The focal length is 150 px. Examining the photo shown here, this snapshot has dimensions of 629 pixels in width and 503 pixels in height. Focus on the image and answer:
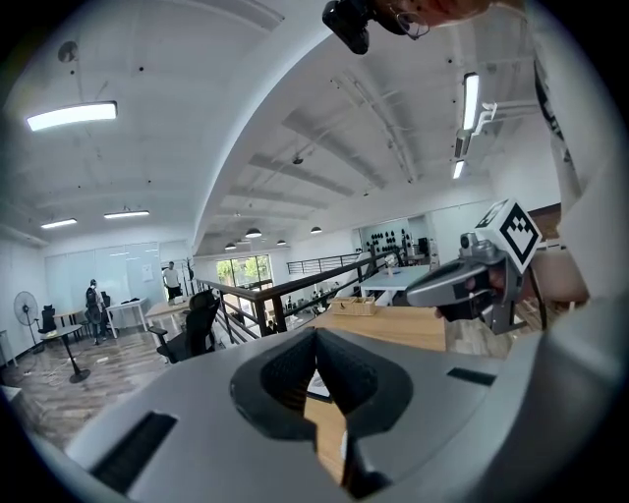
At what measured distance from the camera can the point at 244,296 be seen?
1.146m

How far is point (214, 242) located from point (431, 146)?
9.089m

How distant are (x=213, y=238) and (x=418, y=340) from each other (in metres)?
8.169

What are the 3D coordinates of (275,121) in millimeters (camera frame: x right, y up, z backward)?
(-269, 942, -832)

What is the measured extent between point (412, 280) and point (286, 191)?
16.346ft

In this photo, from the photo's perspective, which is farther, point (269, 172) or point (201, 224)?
point (269, 172)

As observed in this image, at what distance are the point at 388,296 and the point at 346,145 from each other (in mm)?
3598

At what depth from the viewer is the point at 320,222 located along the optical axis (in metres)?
7.222

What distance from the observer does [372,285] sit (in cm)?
179.3

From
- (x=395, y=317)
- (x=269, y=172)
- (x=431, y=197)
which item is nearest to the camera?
(x=395, y=317)

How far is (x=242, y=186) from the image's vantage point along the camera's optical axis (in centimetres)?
423.1

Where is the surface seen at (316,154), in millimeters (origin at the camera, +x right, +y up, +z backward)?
(90, 2579, -3450)

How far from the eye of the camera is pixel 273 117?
0.793 m

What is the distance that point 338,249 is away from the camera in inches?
268.12

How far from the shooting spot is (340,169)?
428.4 centimetres

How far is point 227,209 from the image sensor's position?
5.251 meters

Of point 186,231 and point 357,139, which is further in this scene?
point 186,231

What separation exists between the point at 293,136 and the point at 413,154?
3.233 meters

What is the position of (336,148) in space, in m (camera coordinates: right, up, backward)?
(0.552, 2.505, -3.095)

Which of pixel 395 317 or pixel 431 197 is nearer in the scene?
pixel 395 317

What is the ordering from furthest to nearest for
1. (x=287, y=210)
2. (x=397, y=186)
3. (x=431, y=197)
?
(x=287, y=210)
(x=397, y=186)
(x=431, y=197)

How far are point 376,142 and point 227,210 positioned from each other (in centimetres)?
553.1

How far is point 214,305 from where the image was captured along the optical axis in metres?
1.330
